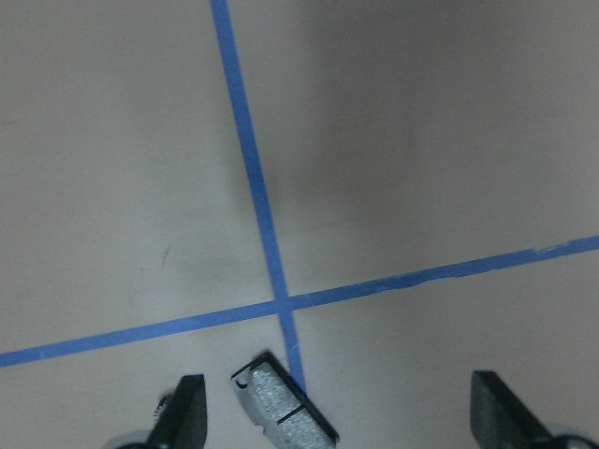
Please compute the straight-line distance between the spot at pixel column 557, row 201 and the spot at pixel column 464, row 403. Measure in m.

0.159 m

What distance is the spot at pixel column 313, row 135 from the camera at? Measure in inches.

10.9 in

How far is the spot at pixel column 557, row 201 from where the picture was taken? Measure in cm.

29.1 cm

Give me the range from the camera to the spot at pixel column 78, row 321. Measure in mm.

297 mm

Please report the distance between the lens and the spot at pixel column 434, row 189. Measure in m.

0.286 m

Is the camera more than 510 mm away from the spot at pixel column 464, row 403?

no

